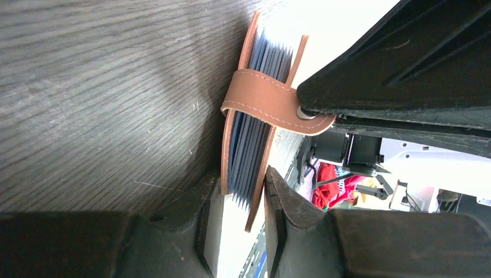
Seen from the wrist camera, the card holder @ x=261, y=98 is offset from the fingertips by 10mm to the right.
